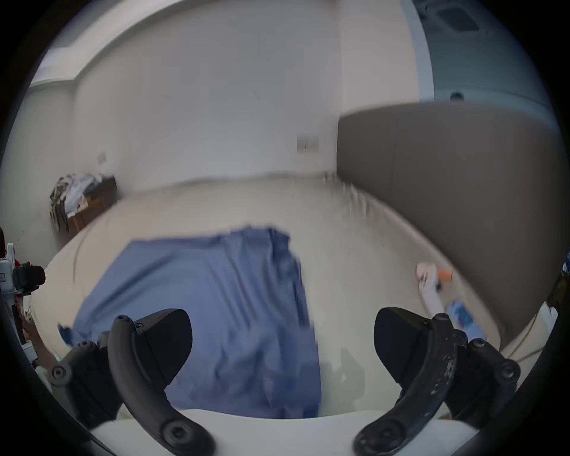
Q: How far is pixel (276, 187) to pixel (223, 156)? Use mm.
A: Looks like 586 mm.
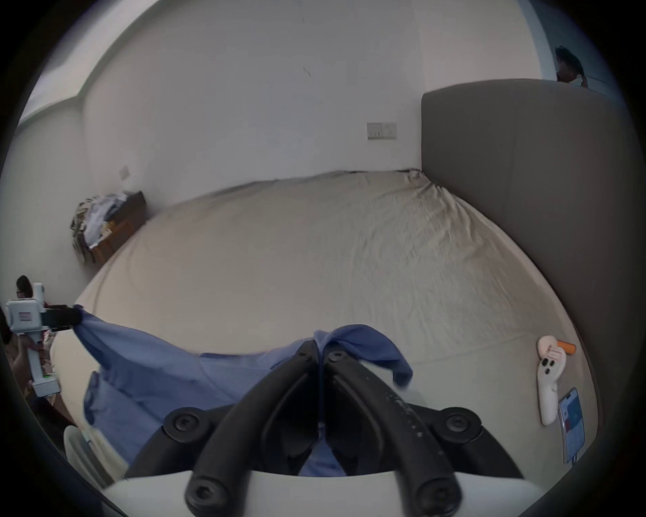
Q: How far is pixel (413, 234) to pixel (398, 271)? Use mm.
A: Looks like 166 mm.
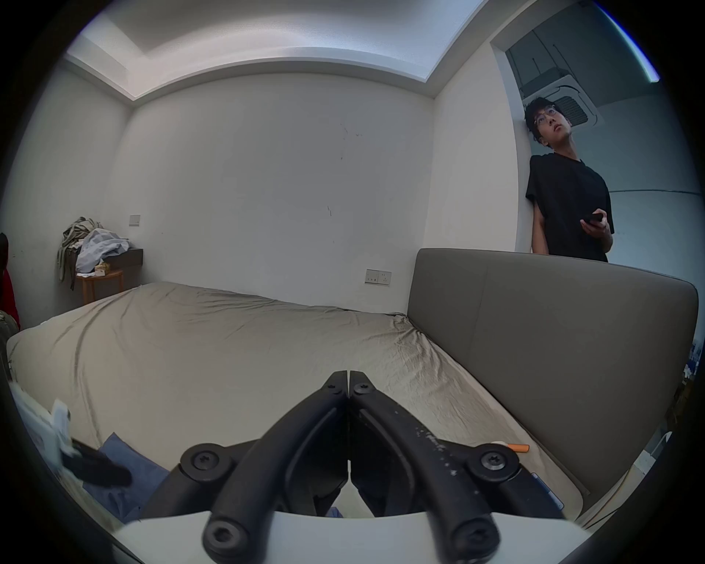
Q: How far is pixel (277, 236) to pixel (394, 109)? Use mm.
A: Looks like 1305 mm.
